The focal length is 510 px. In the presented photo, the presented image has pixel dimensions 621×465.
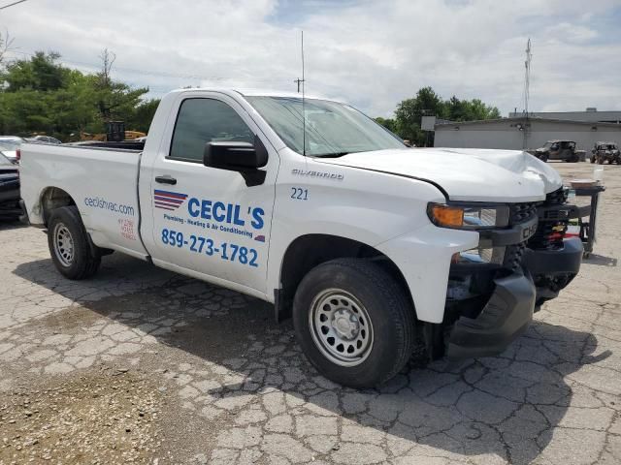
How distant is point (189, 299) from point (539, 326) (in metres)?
3.15

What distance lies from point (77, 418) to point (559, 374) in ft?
10.0

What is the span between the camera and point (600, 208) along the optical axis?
37.7 ft

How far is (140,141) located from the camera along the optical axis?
6324 millimetres

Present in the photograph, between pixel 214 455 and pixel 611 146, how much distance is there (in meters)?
39.9

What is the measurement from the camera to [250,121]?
360 centimetres

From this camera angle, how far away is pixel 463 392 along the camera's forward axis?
3.24 m

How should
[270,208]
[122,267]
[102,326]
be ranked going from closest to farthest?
1. [270,208]
2. [102,326]
3. [122,267]

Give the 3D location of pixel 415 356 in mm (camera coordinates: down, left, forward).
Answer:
(879, -742, 3611)

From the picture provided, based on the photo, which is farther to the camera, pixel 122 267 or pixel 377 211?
pixel 122 267

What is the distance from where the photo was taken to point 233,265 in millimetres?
3684

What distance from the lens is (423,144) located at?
7094cm

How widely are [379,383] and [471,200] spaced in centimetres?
122

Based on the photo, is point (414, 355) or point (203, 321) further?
point (203, 321)

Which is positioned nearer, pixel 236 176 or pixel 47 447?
pixel 47 447

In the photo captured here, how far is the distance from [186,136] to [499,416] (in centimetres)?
298

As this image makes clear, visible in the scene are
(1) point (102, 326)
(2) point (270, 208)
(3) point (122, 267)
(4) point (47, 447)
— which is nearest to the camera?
(4) point (47, 447)

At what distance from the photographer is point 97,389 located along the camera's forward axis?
10.6 feet

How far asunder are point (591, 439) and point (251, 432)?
1816 millimetres

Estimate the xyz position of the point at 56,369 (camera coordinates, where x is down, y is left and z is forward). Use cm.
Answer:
(94, 173, 349)

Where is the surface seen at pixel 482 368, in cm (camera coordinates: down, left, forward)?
(95, -120, 357)

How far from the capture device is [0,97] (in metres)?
34.4

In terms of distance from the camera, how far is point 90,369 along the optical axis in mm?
3486
